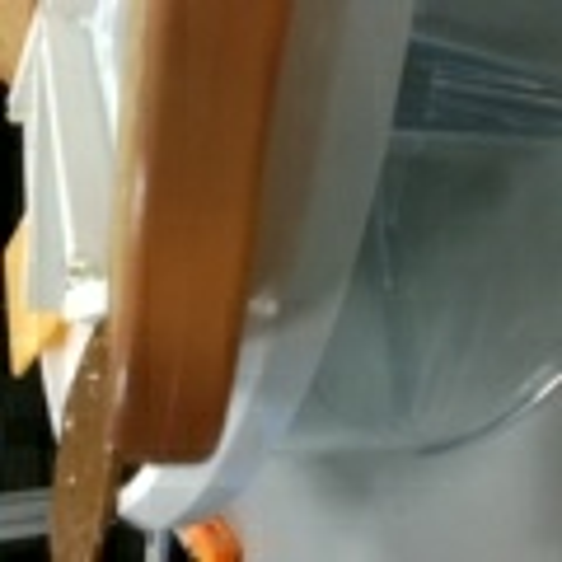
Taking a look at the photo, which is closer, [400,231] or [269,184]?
[269,184]

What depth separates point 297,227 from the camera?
94mm

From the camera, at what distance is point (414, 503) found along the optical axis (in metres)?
0.22

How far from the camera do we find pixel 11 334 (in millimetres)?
288

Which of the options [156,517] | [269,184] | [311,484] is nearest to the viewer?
[269,184]

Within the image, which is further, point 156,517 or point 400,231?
point 156,517

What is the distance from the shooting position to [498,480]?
187 mm

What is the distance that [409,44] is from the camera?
10.7 centimetres

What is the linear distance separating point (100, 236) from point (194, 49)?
0.09 m

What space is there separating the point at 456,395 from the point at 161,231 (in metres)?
0.11

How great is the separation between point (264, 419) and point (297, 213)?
39mm

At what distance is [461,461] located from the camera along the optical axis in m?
0.20

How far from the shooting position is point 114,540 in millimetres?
724

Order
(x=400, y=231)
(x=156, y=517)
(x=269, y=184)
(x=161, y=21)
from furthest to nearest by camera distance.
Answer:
1. (x=156, y=517)
2. (x=400, y=231)
3. (x=269, y=184)
4. (x=161, y=21)

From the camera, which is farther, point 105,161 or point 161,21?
point 105,161

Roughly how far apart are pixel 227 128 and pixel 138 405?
29mm

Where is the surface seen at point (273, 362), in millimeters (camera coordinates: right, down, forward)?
(-5, 9, 106)

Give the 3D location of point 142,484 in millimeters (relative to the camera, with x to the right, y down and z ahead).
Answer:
(-32, 36, 140)

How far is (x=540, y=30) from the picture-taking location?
11.8cm

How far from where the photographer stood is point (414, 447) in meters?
0.20

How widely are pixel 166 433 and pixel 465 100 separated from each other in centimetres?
7.4

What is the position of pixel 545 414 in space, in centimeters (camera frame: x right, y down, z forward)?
(5.8, 2.7, 17.3)
